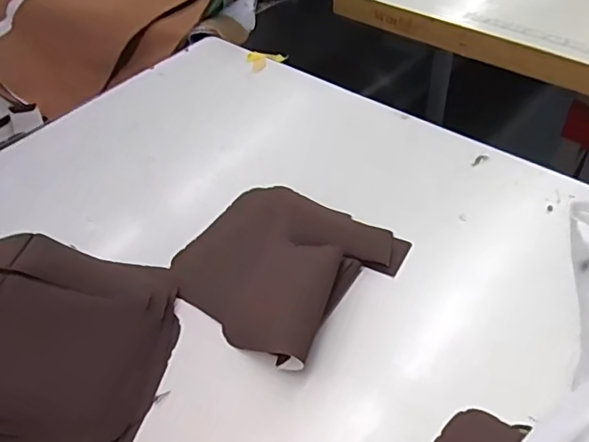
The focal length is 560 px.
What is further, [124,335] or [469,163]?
[469,163]

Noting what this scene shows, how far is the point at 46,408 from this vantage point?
347 mm

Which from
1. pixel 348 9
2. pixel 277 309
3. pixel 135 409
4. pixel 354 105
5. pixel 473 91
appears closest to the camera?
pixel 135 409

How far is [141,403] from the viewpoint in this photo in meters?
0.347

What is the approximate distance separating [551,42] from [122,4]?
531 millimetres

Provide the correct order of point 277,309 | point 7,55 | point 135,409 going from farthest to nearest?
1. point 7,55
2. point 277,309
3. point 135,409

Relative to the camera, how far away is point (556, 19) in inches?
49.45

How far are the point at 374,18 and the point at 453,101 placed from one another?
1.006m

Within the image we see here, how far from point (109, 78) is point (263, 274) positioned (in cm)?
41.5

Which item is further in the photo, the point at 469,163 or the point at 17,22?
the point at 17,22

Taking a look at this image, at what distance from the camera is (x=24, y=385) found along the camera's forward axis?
1.157 ft

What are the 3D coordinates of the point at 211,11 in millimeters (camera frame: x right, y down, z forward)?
(-101, -256, 687)

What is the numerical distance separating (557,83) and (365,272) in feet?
1.443

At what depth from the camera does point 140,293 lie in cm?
39.4

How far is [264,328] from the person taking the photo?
0.377 metres

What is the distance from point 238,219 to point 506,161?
23.7 cm

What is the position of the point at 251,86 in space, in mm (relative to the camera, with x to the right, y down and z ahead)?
(-47, -147, 615)

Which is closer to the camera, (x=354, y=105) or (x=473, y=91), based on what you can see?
(x=354, y=105)

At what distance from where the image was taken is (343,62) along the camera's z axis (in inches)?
61.79

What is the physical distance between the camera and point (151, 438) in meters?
0.338

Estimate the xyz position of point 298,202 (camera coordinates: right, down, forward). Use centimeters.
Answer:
(0.4, -1.5, 45.8)

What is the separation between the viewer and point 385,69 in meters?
1.502

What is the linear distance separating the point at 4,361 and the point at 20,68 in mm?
443
